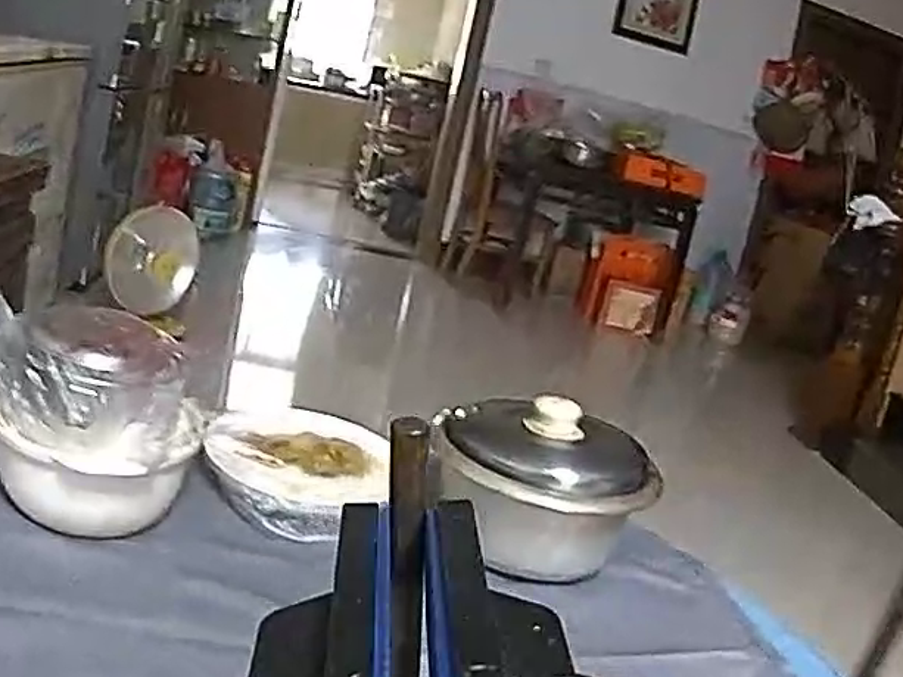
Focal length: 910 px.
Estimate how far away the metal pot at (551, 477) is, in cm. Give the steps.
Actual size ≈ 16.4 cm
Opposite edges: (542, 396), (557, 580)
Size in pixels = √((557 − 542)² + (580 − 396)²) = 185 px
Depth = focal length × actual size ÷ size in pixels = 910 × 16.4 ÷ 185 = 80.7 cm
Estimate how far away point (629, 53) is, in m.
4.85
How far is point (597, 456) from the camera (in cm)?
77.0
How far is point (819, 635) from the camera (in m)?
1.85
